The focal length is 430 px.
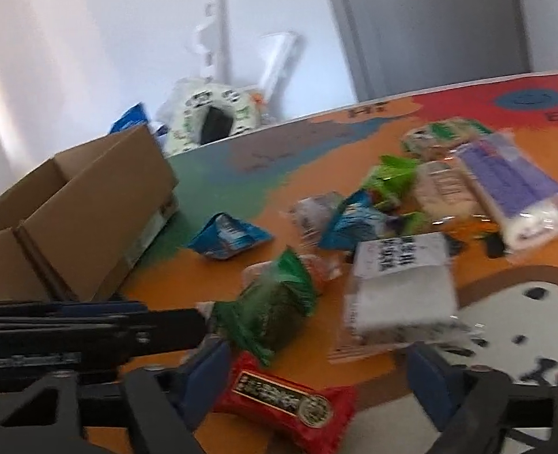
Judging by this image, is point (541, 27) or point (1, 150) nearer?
point (541, 27)

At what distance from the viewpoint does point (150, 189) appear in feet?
1.335

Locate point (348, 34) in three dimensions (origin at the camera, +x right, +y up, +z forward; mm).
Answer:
(305, 887, 1837)

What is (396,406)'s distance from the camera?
177 millimetres

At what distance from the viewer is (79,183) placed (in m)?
0.324

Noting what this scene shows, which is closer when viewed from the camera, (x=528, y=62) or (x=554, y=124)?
(x=554, y=124)

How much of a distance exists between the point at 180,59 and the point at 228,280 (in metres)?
1.975

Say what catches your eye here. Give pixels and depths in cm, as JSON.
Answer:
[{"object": "red pack", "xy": [287, 404], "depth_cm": 17.5}]

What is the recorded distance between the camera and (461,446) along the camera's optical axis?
2.34 inches

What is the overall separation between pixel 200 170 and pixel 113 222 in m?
0.240

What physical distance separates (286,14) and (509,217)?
6.184 ft

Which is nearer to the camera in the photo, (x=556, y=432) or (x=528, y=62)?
(x=556, y=432)

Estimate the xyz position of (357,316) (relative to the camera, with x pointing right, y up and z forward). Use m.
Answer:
(0.038, -0.044, 0.207)

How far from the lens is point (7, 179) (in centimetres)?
254.5

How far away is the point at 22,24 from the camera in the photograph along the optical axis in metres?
2.015

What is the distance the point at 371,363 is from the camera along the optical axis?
0.205m

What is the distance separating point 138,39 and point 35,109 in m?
0.861

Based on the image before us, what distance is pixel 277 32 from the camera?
6.121 ft
